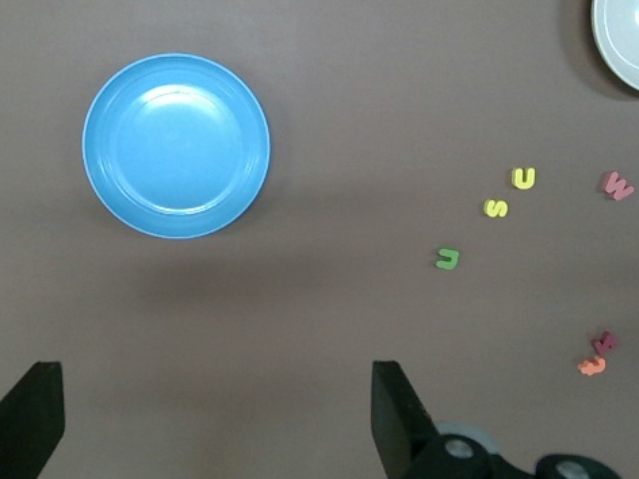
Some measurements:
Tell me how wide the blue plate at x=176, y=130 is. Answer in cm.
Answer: Something like 19.8 centimetres.
